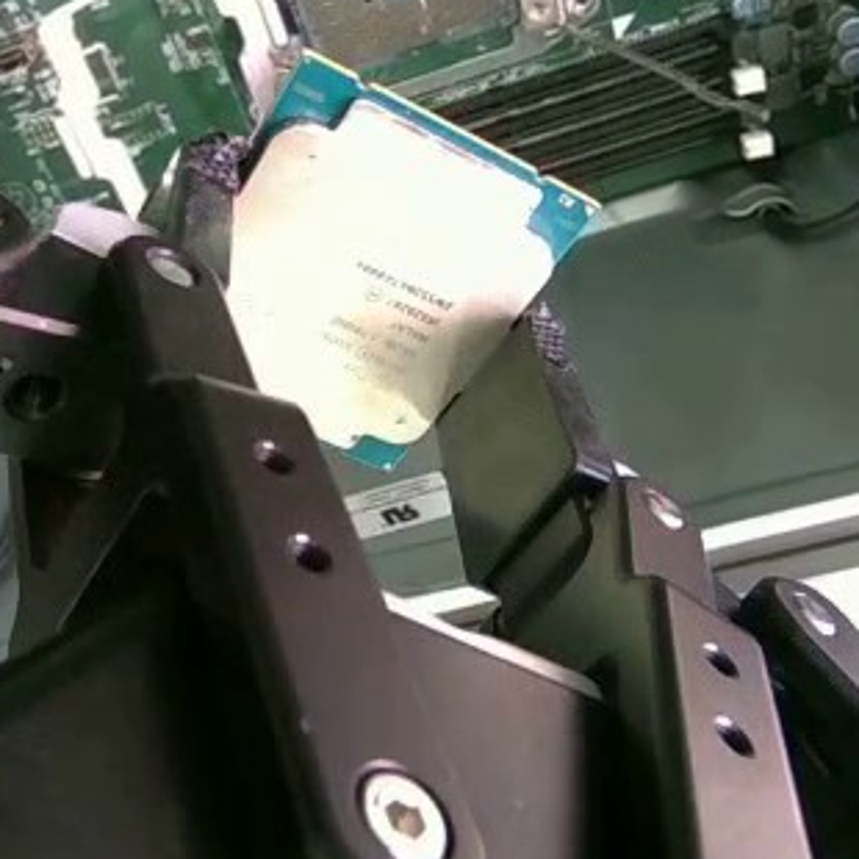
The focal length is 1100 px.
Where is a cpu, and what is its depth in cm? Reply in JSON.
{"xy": [392, 292], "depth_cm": 14.7}
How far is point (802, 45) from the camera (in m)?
0.307
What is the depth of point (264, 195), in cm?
14.2
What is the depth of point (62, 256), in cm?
11.5
